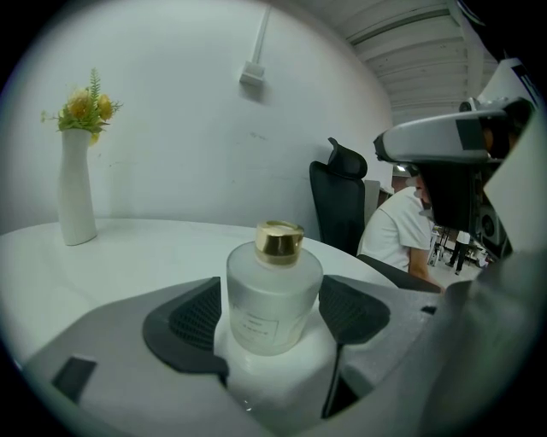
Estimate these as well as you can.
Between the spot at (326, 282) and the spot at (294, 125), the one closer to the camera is the spot at (326, 282).
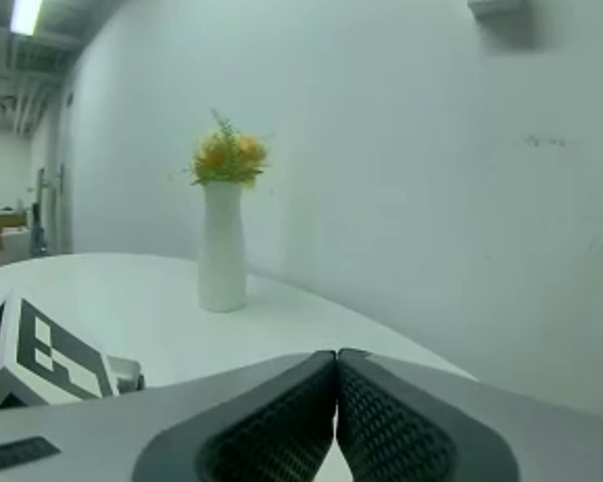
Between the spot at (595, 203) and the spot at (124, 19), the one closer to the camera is the spot at (595, 203).
